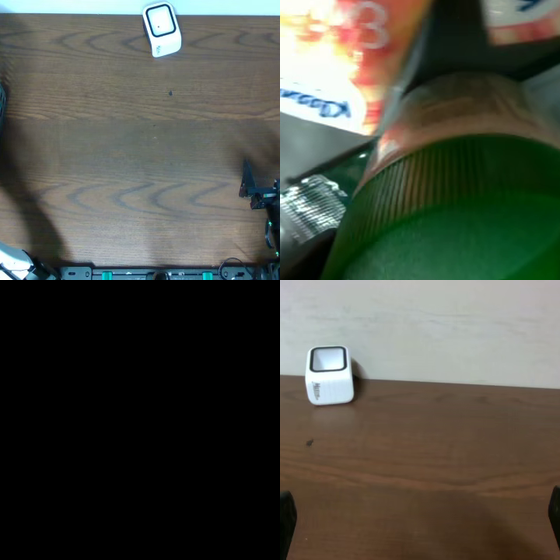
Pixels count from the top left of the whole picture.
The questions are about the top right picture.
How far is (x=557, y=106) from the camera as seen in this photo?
0.128 metres

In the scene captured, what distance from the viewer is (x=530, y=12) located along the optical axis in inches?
3.59

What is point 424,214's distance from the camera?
65mm

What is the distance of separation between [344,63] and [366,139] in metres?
0.052

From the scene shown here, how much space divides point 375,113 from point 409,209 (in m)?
0.055

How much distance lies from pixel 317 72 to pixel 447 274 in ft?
0.210

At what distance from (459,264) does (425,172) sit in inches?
0.70

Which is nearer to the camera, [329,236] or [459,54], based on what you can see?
[329,236]

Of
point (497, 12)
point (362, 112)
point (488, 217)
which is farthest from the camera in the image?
point (362, 112)

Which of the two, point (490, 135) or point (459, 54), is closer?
point (490, 135)

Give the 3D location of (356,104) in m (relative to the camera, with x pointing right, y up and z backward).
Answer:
(-0.017, 0.010, -0.113)

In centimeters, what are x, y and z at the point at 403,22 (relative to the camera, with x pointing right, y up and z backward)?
(-0.4, 2.9, -9.6)

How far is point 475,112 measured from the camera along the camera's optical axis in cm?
9.2

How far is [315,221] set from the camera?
0.173m

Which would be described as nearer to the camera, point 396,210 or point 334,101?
point 396,210

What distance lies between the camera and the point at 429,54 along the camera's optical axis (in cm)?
12.7

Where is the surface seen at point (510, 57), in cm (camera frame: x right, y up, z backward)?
(3.0, 2.8, -12.3)

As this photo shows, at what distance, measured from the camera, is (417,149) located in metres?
0.082

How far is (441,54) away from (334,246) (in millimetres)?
73

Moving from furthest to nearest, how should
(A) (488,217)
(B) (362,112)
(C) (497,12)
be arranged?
(B) (362,112) → (C) (497,12) → (A) (488,217)

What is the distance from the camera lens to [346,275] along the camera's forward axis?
0.070m

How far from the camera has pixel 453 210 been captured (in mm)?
64
